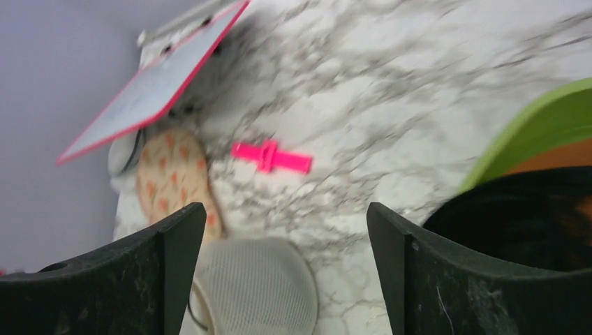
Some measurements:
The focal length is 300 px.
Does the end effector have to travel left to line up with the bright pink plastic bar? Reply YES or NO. YES
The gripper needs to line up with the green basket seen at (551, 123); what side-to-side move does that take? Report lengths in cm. Right: 20.4 centimetres
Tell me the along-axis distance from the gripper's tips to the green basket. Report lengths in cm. ~9.2 centimetres
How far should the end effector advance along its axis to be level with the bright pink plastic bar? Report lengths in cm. ~23.1 centimetres
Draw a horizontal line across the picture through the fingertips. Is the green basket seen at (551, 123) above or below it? Above
